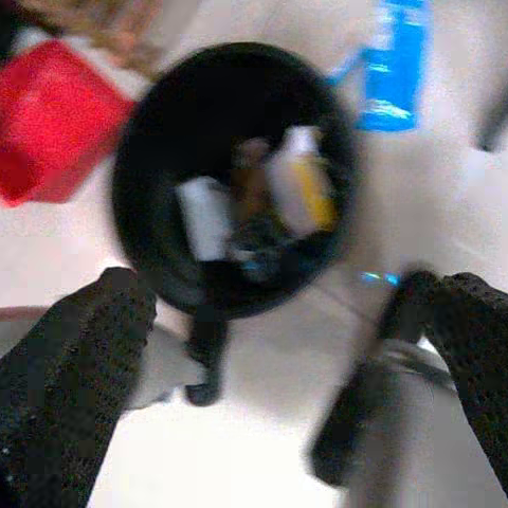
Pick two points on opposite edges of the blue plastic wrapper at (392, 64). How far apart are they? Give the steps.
True span ≈ 7.2 cm
Edges: (364, 62), (421, 67)
Apparent span = √((421 − 364)² + (67 − 62)²) = 57 px
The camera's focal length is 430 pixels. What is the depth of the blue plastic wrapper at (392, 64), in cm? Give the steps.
Distance from the camera = focal length × true span ÷ apparent span = 430 × 7.2 ÷ 57 = 54.3 cm
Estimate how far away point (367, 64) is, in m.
0.551
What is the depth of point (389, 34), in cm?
54.7
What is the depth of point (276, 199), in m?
0.506
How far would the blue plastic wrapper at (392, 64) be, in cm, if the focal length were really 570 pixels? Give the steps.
Distance from the camera = focal length × true span ÷ apparent span = 570 × 7.2 ÷ 57 = 72.0 cm
